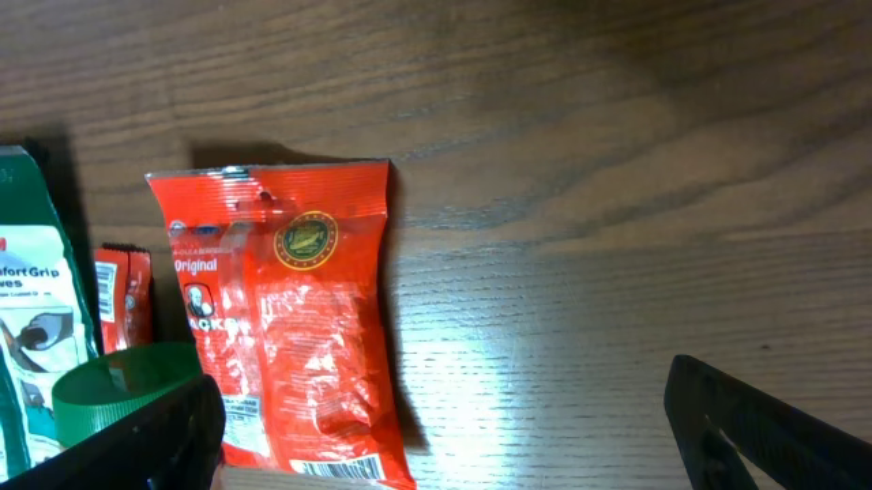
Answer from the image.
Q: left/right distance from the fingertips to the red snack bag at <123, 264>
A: Left: 17.1 cm.
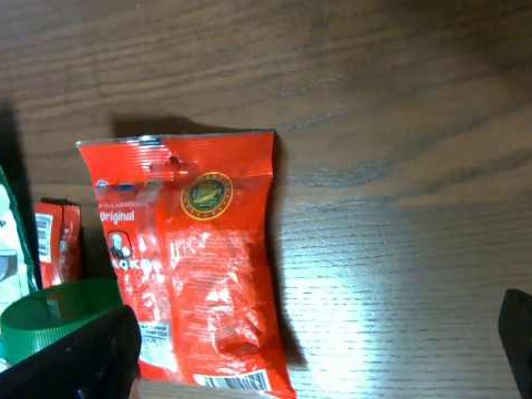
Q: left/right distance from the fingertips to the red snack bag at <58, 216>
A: Left: 17.1 cm.
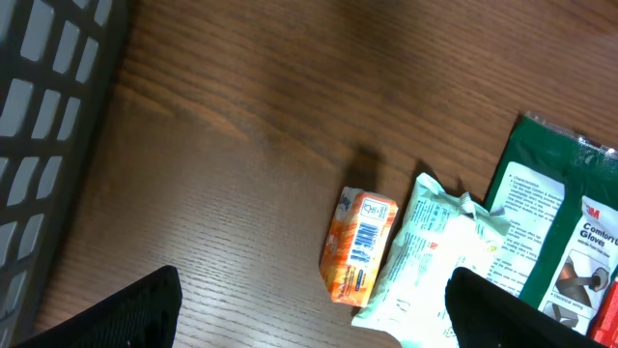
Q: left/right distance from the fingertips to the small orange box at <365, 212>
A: Right: 3.5 cm.
